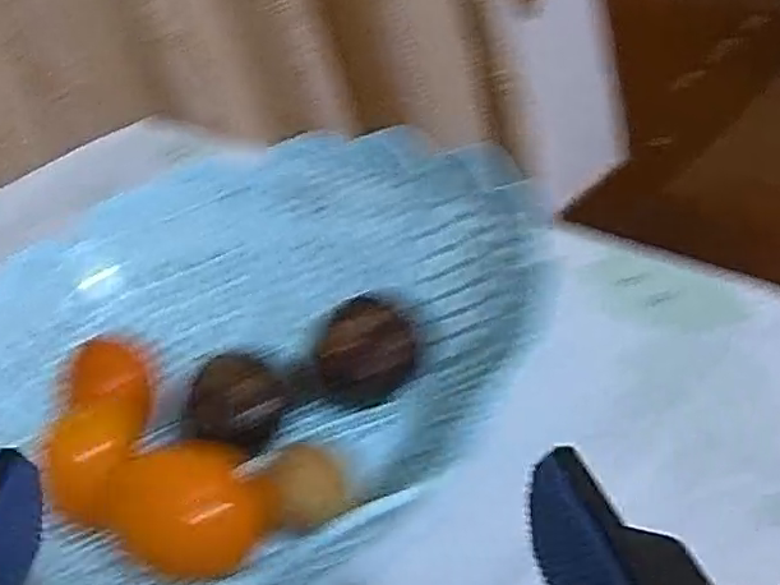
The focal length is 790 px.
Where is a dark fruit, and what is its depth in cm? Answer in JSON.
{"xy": [368, 350], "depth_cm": 24.1}
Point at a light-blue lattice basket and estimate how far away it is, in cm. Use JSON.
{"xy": [240, 247], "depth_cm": 32.0}
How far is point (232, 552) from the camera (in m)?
0.193
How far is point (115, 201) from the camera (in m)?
0.325
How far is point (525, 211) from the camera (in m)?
0.214
